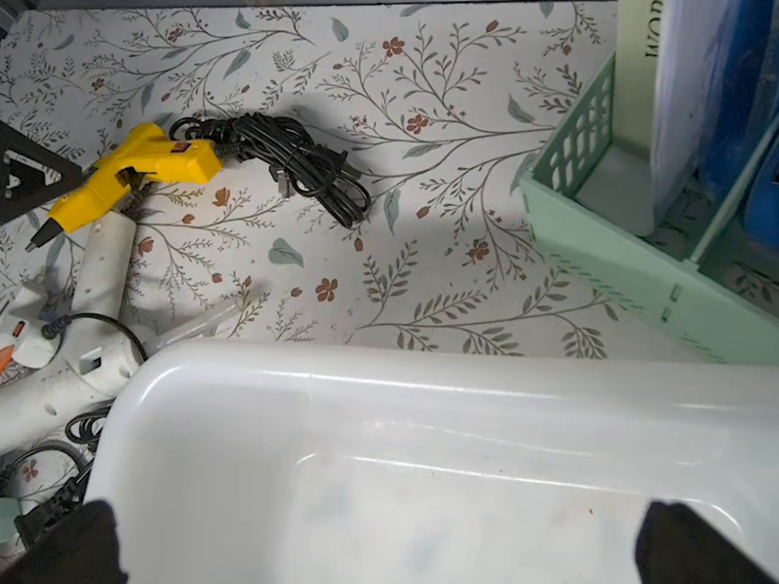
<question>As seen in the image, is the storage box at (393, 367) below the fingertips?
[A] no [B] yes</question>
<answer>A</answer>
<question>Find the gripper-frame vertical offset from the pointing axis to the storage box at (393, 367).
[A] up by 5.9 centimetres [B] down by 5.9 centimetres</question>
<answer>B</answer>
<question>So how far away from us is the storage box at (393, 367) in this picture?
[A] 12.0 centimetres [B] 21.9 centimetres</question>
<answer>B</answer>
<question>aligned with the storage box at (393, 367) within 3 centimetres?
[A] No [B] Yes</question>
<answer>A</answer>
